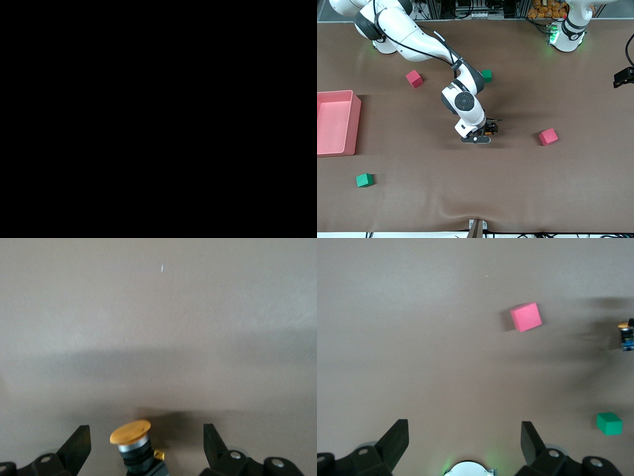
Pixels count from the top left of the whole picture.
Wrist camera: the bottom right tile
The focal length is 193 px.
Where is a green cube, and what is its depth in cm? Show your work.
Location: (609, 423)
Edge pixels: (609, 412), (609, 435)
Apparent span = 435 - 412 = 23 px
True span ≈ 7.4 cm
Distance from the camera = focal length × true span / apparent span = 193 × 7.4 / 23 = 62.1 cm
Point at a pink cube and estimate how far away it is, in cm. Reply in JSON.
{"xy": [525, 316], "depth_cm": 49.8}
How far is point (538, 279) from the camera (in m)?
0.525
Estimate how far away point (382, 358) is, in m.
0.593
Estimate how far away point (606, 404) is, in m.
0.633
